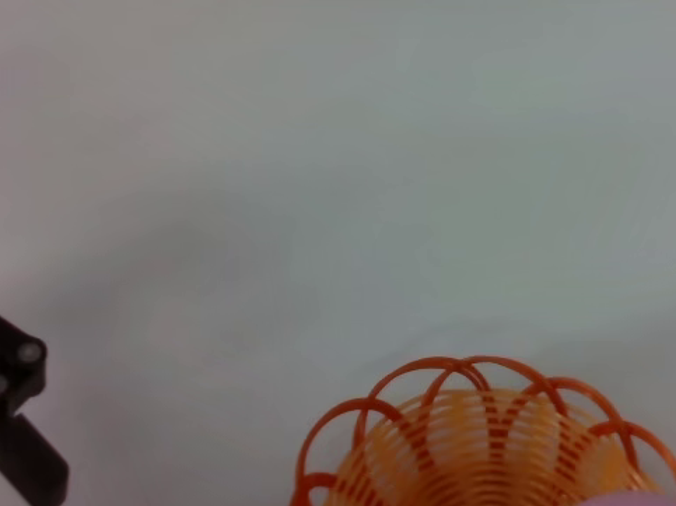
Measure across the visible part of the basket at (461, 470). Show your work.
Actual size ≈ 12.9 cm
Opposite edges: (298, 459), (675, 459)
Size in the image = 675 - 298 = 377 px
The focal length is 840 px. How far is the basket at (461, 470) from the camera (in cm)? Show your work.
Depth = focal length * actual size / size in the image = 840 * 12.9 / 377 = 28.7 cm
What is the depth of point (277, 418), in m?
0.316
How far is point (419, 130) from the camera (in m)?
0.413
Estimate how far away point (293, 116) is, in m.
0.428
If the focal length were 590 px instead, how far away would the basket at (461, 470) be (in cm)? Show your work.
Depth = focal length * actual size / size in the image = 590 * 12.9 / 377 = 20.2 cm
